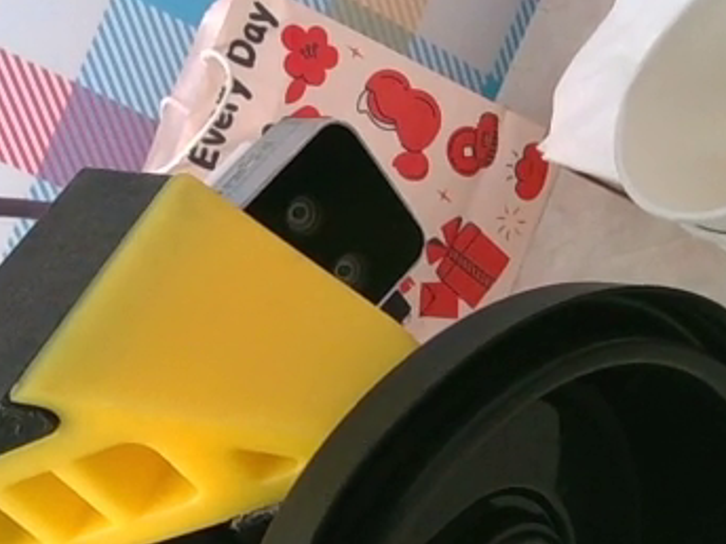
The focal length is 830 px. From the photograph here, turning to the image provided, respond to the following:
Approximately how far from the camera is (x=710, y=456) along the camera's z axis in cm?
11.7

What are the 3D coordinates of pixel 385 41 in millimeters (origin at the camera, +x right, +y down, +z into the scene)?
(19, -214, 788)

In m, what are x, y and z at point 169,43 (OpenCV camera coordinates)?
(-0.169, -0.199, 0.716)

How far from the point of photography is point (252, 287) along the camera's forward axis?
89mm

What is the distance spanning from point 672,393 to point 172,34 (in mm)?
677

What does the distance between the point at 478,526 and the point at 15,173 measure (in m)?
0.66

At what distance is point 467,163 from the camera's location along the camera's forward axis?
59.3 centimetres

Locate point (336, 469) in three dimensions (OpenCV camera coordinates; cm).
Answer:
(-0.2, 1.8, 7.5)

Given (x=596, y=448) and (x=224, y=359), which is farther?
(x=596, y=448)

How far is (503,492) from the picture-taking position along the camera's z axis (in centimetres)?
11.0

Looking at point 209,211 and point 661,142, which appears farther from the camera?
point 661,142

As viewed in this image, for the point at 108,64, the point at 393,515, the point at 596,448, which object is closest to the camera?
the point at 393,515

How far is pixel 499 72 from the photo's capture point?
2.740 feet

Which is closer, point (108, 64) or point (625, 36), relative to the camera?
point (625, 36)

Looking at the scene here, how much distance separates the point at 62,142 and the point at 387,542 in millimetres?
683

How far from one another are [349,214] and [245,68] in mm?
368

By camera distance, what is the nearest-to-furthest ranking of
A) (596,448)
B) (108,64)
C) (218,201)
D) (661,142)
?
1. (218,201)
2. (596,448)
3. (661,142)
4. (108,64)

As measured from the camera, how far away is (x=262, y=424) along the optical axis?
3.16 inches

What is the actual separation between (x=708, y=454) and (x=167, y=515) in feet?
0.24

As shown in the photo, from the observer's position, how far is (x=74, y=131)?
27.35 inches

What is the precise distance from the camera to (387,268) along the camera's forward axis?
191 mm

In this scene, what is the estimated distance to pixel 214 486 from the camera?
3.33 inches

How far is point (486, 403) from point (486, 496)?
32mm
